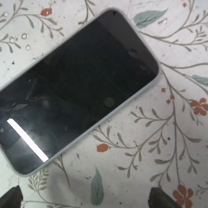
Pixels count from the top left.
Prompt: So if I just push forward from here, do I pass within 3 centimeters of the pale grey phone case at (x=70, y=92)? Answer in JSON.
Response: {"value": false}

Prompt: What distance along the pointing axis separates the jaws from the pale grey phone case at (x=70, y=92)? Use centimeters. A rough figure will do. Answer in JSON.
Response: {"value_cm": 6}

